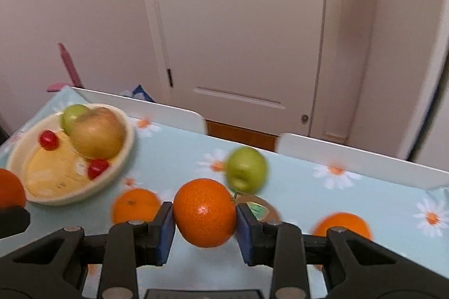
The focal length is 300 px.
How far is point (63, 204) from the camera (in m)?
0.335
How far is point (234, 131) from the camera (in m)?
1.585
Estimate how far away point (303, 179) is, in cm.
34.5
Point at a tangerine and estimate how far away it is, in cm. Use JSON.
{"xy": [204, 209], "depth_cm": 12.3}
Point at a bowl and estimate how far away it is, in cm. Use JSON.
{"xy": [26, 147], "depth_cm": 41.0}
